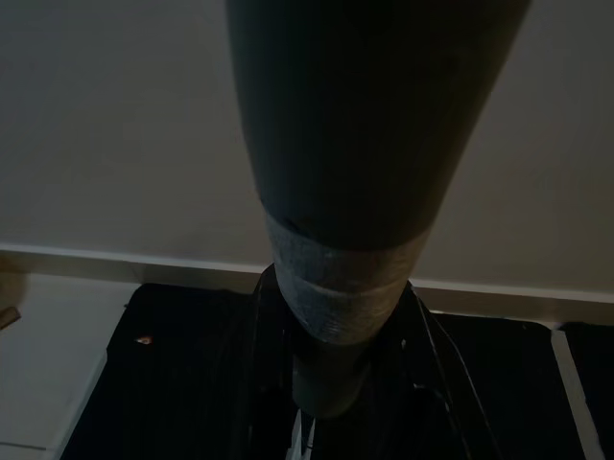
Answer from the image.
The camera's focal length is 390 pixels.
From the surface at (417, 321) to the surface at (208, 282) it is 32.7 inches.
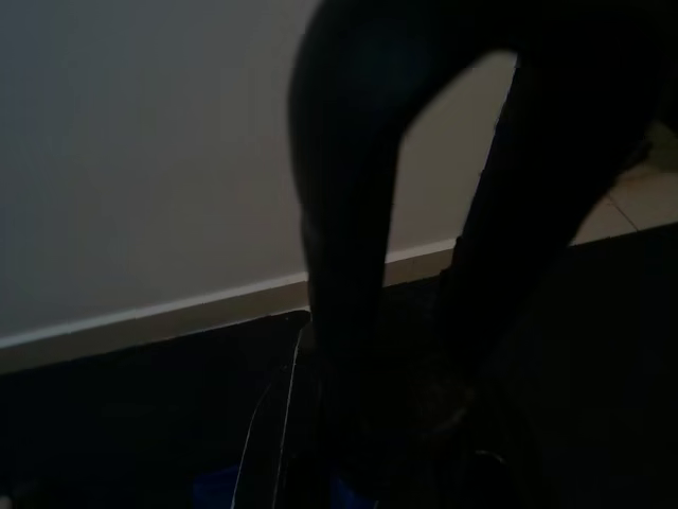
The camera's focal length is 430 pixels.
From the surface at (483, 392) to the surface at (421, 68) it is 2.1 inches.
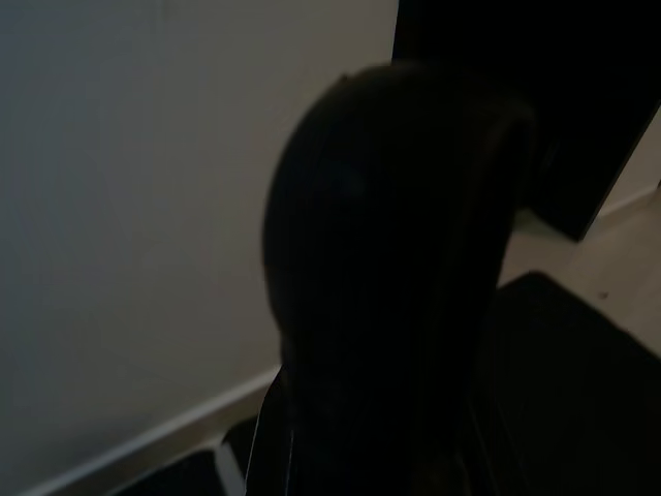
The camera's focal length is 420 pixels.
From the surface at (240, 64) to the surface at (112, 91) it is 4.7 inches.
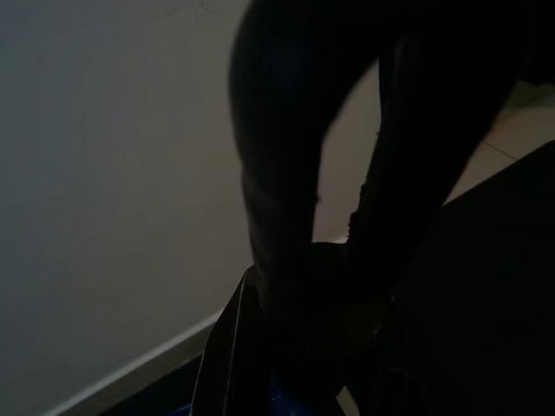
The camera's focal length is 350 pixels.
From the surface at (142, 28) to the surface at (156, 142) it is 6.2 inches.
